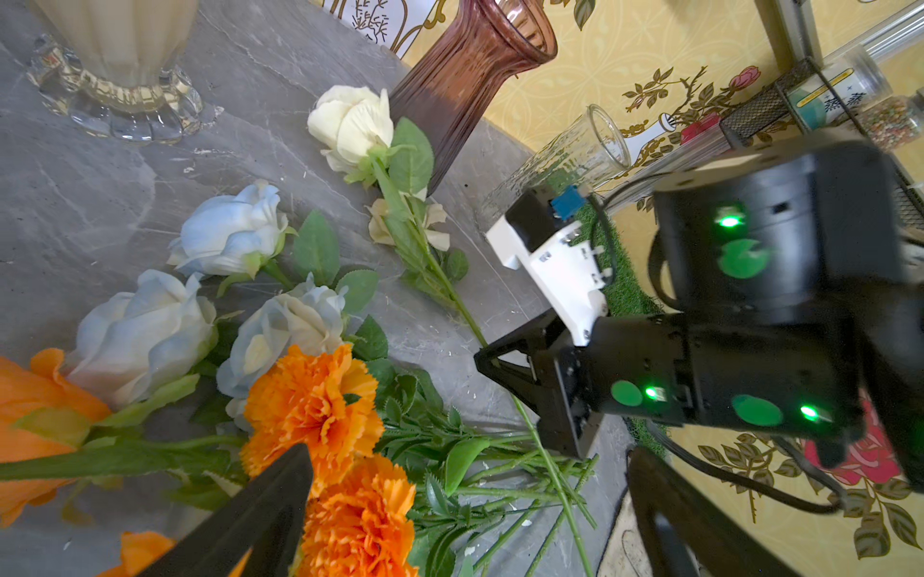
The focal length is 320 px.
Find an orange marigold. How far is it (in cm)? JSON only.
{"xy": [296, 409], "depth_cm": 14.9}
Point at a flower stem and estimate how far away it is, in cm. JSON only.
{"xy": [271, 267], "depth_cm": 25.3}
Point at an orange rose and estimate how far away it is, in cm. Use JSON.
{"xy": [146, 545], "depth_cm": 11.3}
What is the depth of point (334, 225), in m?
0.329
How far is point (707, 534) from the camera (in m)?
0.064
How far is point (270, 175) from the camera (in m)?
0.305
